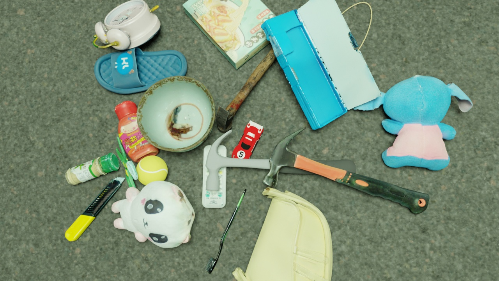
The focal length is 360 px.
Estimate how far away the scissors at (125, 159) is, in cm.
75.8
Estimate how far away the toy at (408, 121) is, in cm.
72.9
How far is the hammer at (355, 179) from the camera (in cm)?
72.0
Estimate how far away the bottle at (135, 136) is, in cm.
78.6
